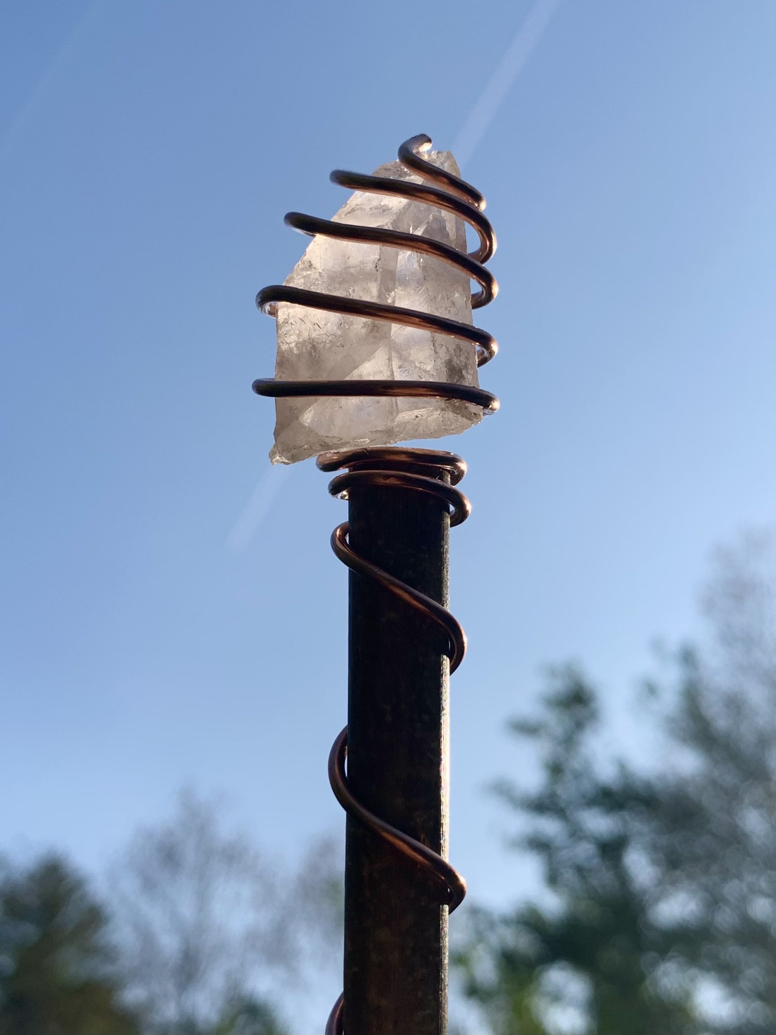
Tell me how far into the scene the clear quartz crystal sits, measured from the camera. 0.225 metres.
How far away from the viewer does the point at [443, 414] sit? 0.224 metres.
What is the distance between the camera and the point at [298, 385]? 0.221 metres.
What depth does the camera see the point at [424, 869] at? 0.206 metres.
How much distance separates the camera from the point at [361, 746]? 0.213 metres.
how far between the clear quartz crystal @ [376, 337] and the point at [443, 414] 0.016 metres.
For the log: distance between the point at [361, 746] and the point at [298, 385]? 0.056 metres.
